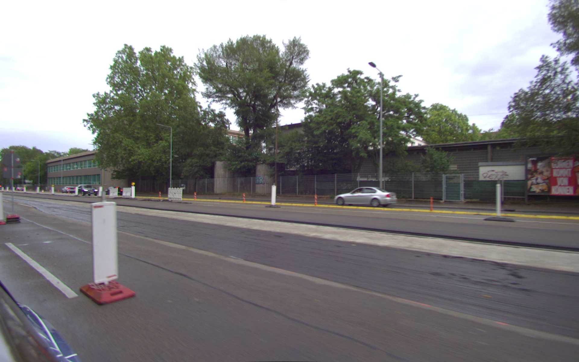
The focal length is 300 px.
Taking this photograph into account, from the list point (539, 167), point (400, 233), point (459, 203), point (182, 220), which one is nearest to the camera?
point (400, 233)

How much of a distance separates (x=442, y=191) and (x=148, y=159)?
138ft

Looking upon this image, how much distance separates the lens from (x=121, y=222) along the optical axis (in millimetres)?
13685

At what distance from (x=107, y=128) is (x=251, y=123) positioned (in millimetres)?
25409

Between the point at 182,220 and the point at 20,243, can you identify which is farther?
the point at 182,220

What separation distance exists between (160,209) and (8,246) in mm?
10949

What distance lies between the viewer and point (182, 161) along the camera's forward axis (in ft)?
172

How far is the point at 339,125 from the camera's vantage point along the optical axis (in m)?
32.7

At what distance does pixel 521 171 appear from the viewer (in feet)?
68.8

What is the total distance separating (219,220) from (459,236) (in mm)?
9034

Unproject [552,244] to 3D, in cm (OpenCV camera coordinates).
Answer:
(584, 136, 656)

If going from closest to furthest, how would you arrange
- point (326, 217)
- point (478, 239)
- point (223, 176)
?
point (478, 239)
point (326, 217)
point (223, 176)

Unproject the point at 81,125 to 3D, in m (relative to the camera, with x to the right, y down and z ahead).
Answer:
(-32.81, -8.59, 48.61)

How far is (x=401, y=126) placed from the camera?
82.0 ft

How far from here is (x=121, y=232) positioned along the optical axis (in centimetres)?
1062

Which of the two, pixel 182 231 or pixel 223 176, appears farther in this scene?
pixel 223 176

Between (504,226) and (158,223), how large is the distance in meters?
12.6

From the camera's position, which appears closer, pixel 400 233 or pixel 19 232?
pixel 400 233

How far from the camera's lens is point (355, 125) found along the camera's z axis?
89.1 feet

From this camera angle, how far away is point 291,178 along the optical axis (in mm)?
35619

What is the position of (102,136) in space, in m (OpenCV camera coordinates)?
(-30.26, -7.06, 49.98)

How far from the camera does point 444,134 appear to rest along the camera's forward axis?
5981 centimetres

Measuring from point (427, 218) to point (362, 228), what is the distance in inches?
151
